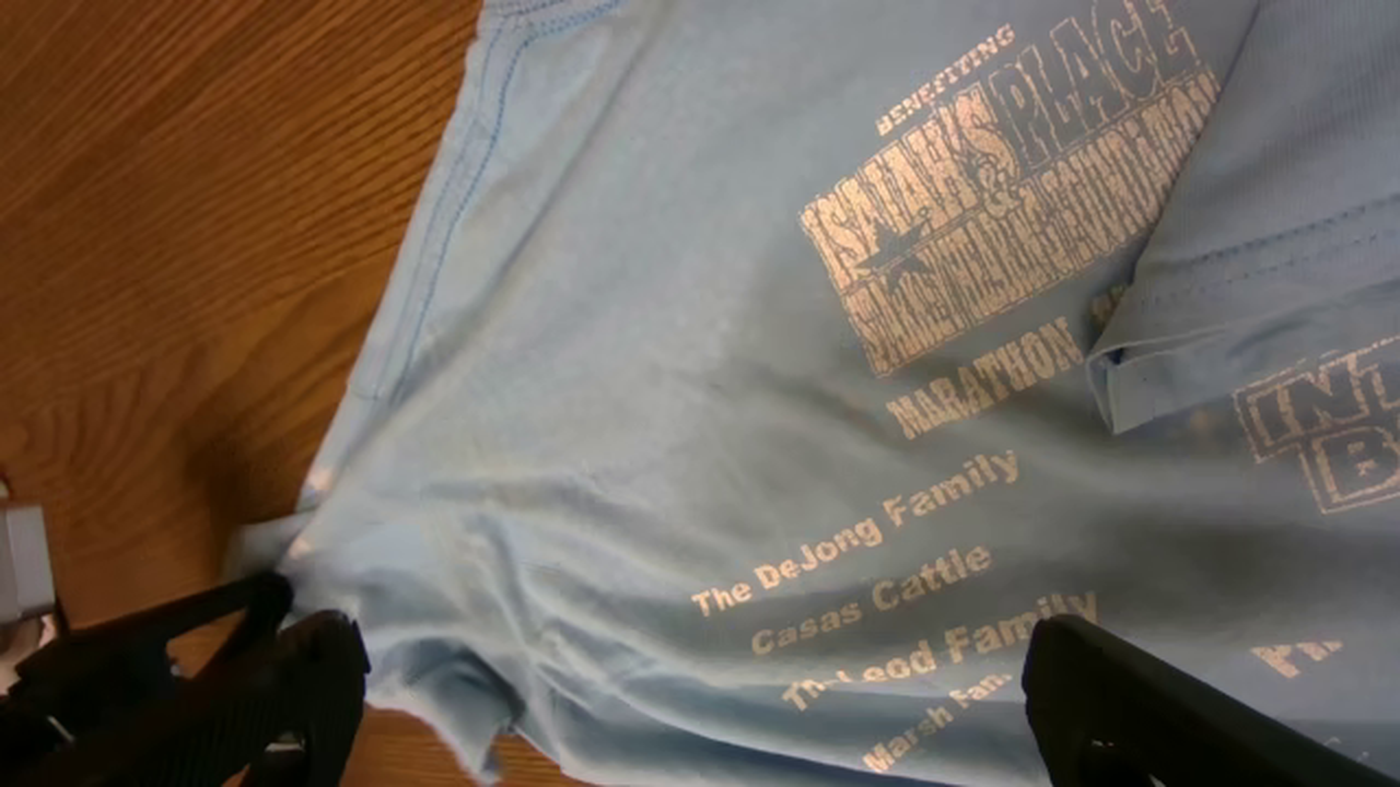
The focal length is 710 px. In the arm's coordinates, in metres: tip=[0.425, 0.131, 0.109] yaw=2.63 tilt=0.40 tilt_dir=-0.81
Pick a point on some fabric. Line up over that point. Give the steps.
Fabric: at (882, 361)
Spot straight below the gripper: (853, 396)
Error right in the picture ~ 0.008 m
Error up in the picture ~ 0.011 m
Picture right, in the arm's axes = (cos(yaw), sin(yaw)) = (cos(2.63), sin(2.63)) = (-0.872, 0.490)
Picture up, in the arm's axes = (-sin(yaw), cos(yaw)) = (-0.490, -0.872)
Move = error right * picture right + error up * picture up = 0.008 * (-0.872, 0.490) + 0.011 * (-0.490, -0.872) = (-0.012, -0.006) m
Target = tip + move = (0.425, 0.131) + (-0.012, -0.006) = (0.413, 0.125) m
Distance to move = sqrt((-0.012)**2 + (-0.006)**2) = 0.013 m
Lined up already (within 0.02 m)? 0.013 < 0.02, so yes
